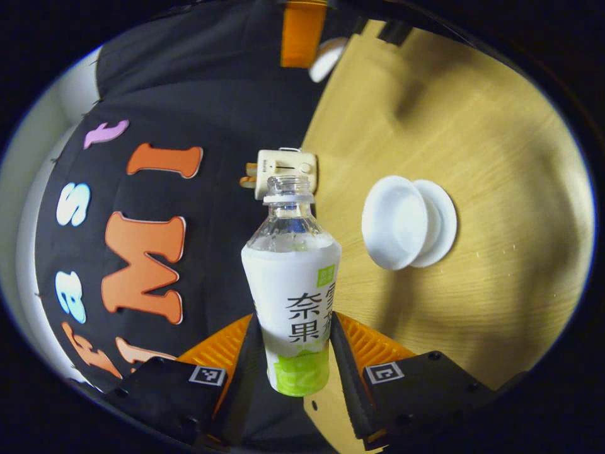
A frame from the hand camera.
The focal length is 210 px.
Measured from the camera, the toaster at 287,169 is 19 in away.
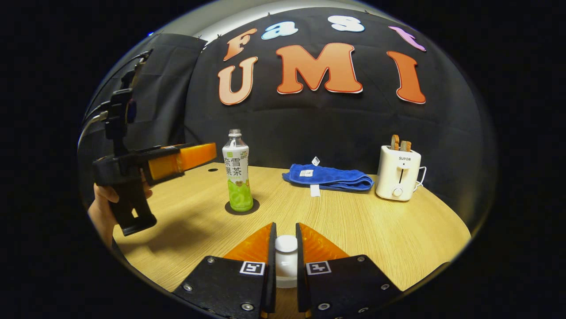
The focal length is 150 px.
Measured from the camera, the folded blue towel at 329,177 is 19 in away.
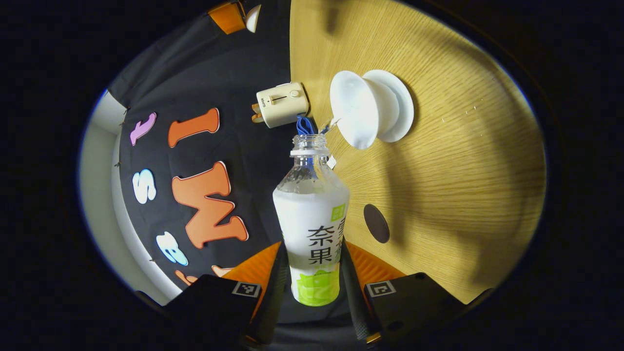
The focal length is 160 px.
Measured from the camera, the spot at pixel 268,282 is 3 in away.
